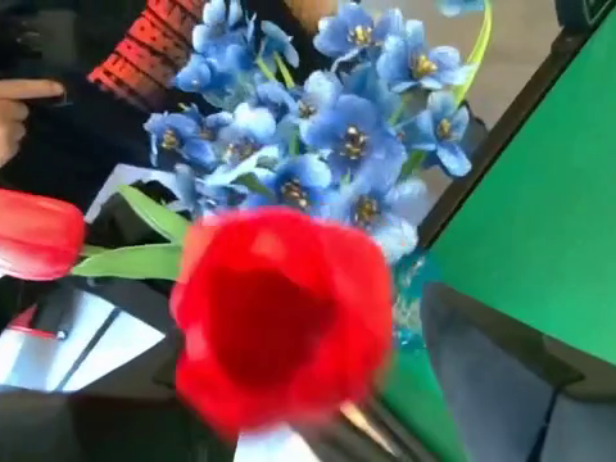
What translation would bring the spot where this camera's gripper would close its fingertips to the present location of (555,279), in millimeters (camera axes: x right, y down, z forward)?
(187, 20, 221)

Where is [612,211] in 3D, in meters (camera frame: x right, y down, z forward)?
(0.238, -0.016, 0.329)

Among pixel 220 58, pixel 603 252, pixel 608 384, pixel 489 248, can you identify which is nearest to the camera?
pixel 608 384

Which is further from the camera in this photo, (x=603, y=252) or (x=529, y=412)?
(x=603, y=252)

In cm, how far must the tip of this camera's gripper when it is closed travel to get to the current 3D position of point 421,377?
27.8

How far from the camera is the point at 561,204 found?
35.3cm

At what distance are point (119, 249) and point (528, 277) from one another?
1.017 feet

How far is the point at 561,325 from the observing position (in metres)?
0.315

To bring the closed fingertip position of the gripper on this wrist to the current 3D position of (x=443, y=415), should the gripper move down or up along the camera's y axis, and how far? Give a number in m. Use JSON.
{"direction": "down", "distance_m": 0.128}

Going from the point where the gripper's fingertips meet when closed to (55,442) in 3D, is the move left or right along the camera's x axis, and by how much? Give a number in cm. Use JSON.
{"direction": "left", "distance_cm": 2.9}

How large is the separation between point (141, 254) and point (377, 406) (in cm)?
25.8

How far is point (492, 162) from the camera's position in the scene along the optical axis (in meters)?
0.403

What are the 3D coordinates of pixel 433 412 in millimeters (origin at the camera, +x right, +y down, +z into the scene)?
(101, 146, 336)

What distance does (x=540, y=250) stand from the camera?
34.6cm

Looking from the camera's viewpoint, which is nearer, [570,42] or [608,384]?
[608,384]

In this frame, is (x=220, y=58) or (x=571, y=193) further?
(x=571, y=193)

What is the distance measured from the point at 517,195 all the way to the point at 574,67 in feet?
0.467

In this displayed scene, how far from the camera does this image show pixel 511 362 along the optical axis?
6.9cm

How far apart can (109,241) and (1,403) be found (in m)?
0.171

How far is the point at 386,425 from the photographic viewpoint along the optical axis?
1.113 feet

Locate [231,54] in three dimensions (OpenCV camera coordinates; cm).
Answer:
(-3.6, -8.4, 19.5)

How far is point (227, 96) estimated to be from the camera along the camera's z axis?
0.634ft

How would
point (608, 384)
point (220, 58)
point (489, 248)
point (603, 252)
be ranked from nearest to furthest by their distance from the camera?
point (608, 384), point (220, 58), point (603, 252), point (489, 248)

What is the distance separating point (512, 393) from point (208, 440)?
5.0cm

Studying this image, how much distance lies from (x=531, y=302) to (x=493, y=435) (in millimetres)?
296

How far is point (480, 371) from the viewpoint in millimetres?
78

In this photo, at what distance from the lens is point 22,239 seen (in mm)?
153
